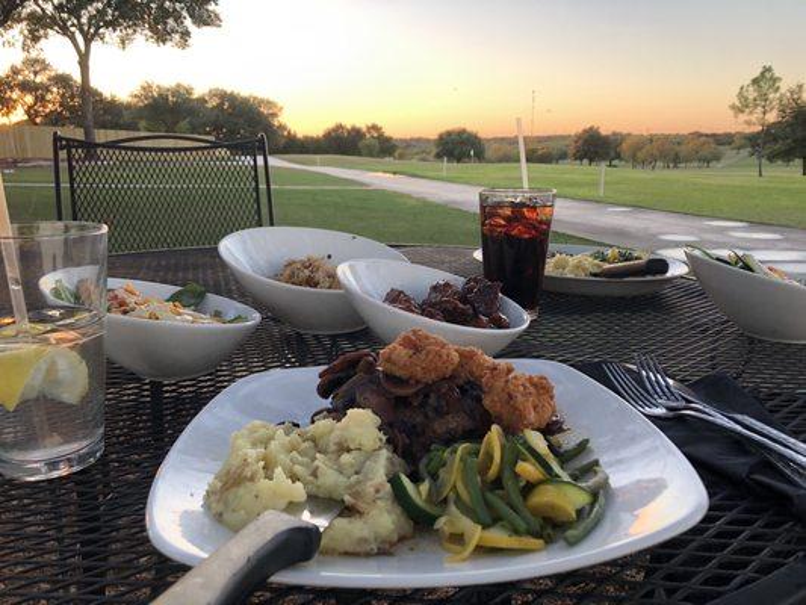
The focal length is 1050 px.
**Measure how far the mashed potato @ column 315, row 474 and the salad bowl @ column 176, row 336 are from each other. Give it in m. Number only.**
0.208

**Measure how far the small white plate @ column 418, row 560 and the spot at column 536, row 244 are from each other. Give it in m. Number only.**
0.503

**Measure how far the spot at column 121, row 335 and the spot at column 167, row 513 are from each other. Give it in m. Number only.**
0.216

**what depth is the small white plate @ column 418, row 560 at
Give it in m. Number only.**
0.542

